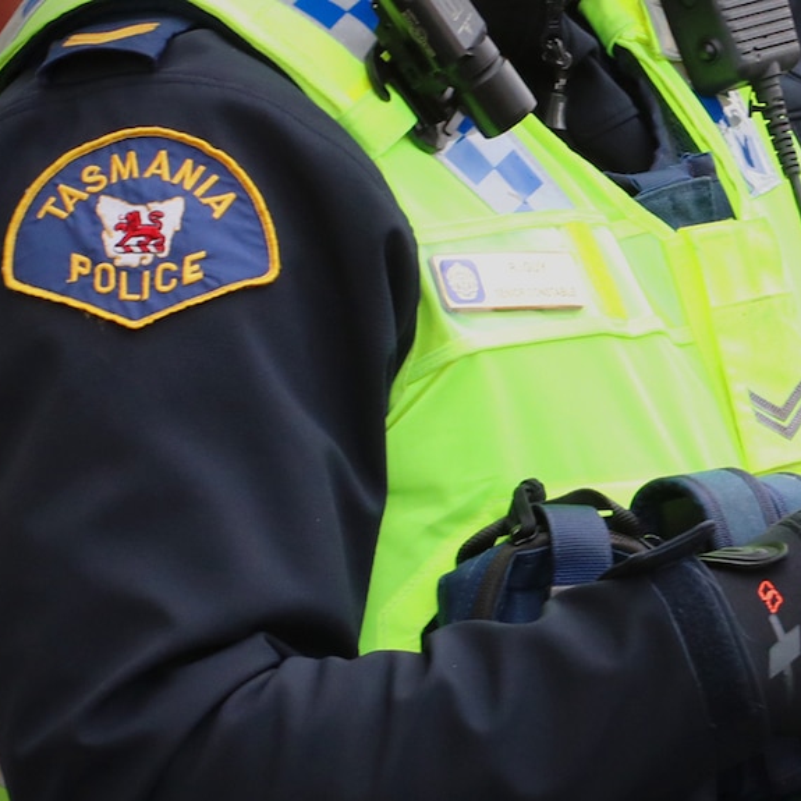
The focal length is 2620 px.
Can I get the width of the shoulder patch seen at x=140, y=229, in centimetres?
About 9.9 cm
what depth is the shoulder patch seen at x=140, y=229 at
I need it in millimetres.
About 980 mm
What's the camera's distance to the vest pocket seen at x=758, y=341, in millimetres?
About 1154 mm
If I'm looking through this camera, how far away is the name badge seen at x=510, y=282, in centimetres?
About 106.3 cm
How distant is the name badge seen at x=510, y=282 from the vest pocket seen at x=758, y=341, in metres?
About 0.144 m
